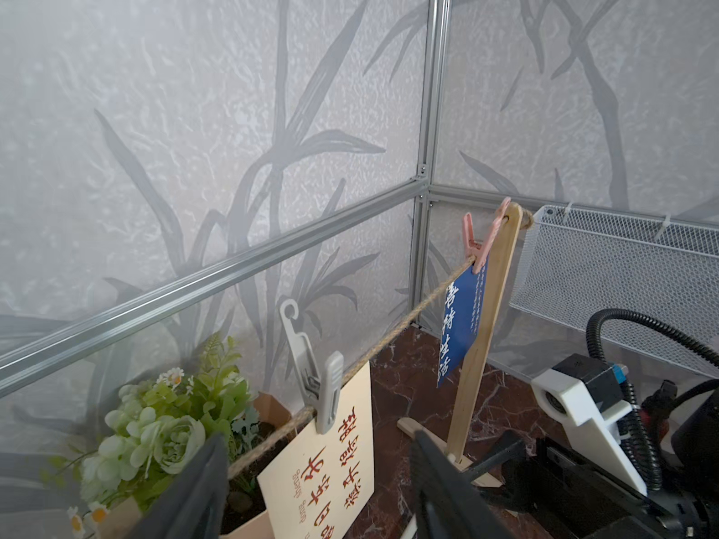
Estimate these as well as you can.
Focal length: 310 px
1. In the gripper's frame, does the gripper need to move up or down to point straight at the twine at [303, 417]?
down
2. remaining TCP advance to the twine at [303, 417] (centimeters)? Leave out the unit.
6.0
